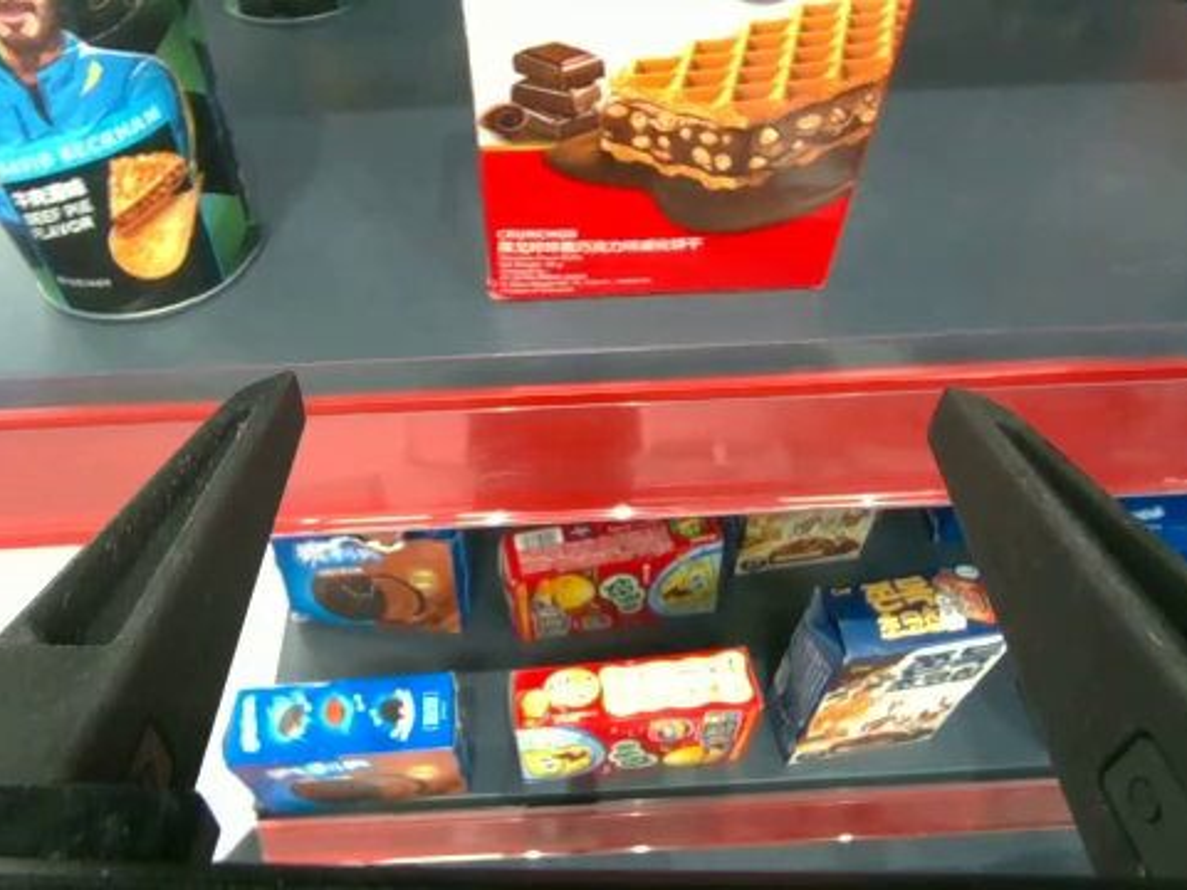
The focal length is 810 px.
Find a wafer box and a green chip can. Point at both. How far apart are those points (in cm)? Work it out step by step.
Wafer box: pixel (681, 112), depth ≈ 18.3 cm
Green chip can: pixel (60, 82), depth ≈ 18.0 cm
Gap in the image plane ≈ 14.0 cm
Depth gap = 18.3 − 18.0 = 0.3 cm
Distance = √(gap in the image plane² + depth gap²) = √(14.0² + 0.3²) = 14.0 cm
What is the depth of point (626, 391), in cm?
20.9
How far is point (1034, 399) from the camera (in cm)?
21.2
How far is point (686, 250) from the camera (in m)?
0.213
